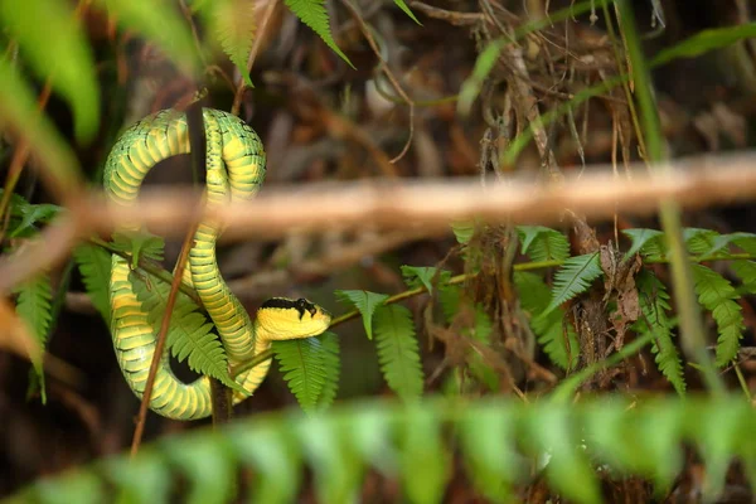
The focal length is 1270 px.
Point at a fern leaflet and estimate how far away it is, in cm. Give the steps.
Location: (37, 315)
Opposite edges: (34, 277), (43, 402)
Size in the image = sqrt((43 - 34)^2 + (402 - 277)^2) = 125 px
Real size: about 6.6 cm
Depth = focal length * real size / size in the image = 1270 * 6.6 / 125 = 67.1 cm
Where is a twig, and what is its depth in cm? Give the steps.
Location: (161, 342)
Opposite edges: (131, 455), (192, 228)
Size in the image = sqrt((192 - 131)^2 + (455 - 228)^2) = 235 px
Real size: about 11.5 cm
Depth = focal length * real size / size in the image = 1270 * 11.5 / 235 = 62.1 cm
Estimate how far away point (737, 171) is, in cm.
37.6
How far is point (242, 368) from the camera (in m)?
0.674
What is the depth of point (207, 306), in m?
0.650
